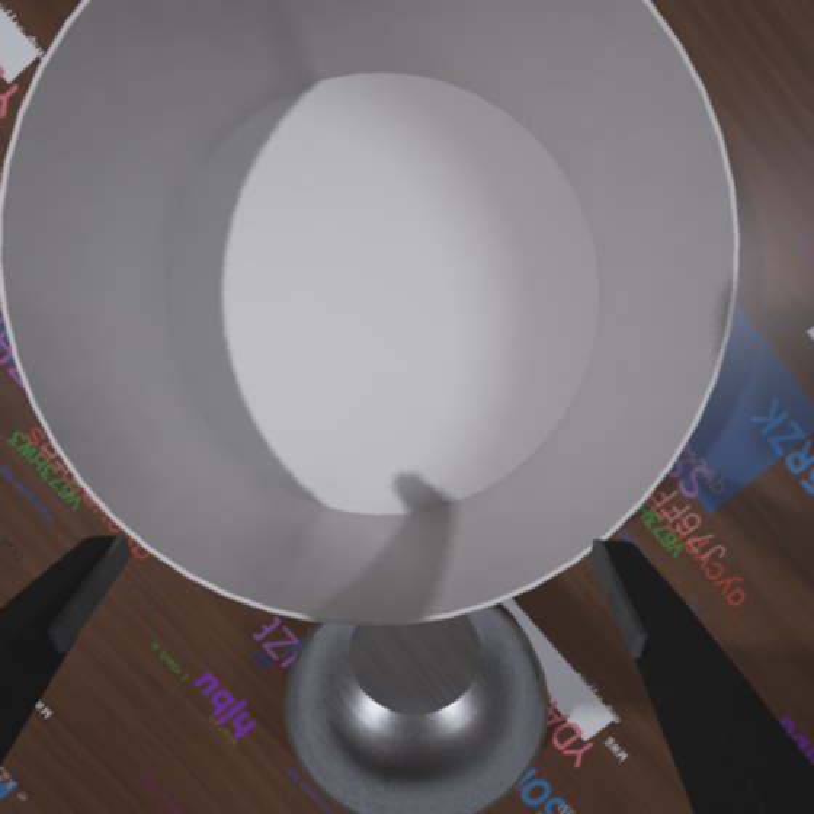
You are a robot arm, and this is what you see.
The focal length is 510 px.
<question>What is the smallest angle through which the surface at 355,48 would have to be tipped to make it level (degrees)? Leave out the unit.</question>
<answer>82</answer>
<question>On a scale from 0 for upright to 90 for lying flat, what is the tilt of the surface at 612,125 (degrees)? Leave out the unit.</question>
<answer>5</answer>
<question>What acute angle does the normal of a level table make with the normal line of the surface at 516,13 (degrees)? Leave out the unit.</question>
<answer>85</answer>
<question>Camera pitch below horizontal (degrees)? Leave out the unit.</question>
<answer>84</answer>
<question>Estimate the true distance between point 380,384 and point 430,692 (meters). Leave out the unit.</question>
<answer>0.143</answer>
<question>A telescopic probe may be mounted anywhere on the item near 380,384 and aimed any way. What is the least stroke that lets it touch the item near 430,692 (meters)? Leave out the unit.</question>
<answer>0.008</answer>
